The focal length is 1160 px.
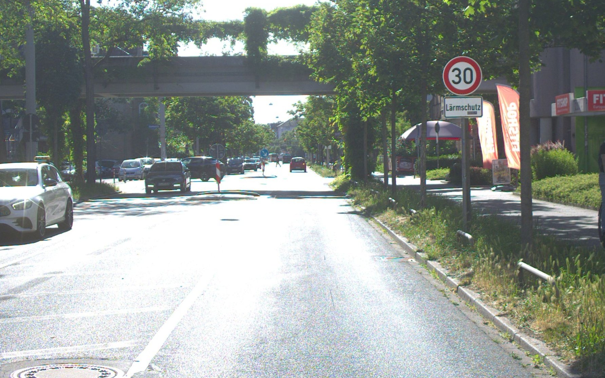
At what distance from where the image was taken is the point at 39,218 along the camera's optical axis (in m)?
22.4

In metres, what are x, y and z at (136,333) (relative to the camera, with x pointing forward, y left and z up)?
(10.37, 1.48, -1.28)

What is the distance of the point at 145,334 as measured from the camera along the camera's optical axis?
33.4ft

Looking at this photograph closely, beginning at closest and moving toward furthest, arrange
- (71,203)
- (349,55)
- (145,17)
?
(71,203), (349,55), (145,17)

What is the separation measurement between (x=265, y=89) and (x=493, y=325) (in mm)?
44726

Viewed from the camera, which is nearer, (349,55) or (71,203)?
(71,203)

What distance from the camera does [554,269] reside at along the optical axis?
12.3m

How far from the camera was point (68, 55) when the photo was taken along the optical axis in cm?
4468

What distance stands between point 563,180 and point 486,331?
2306 centimetres

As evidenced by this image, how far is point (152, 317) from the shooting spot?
37.0ft

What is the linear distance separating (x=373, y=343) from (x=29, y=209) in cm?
1351

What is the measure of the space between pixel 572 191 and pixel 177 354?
74.6ft

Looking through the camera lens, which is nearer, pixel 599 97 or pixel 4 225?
pixel 4 225

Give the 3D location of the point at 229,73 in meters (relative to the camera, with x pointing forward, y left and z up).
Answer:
(55.49, 3.49, 5.49)

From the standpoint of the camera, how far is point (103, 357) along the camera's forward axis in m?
9.00

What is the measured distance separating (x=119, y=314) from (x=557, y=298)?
427 cm

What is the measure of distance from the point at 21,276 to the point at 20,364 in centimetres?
666

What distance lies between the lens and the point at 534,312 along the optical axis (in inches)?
437

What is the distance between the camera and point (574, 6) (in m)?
13.3

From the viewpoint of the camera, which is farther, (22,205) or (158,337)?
(22,205)

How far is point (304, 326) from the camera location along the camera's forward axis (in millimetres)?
11047

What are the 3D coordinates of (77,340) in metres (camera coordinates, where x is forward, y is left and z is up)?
(9.83, 1.90, -1.27)

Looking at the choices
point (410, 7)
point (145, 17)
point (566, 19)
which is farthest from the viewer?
point (145, 17)
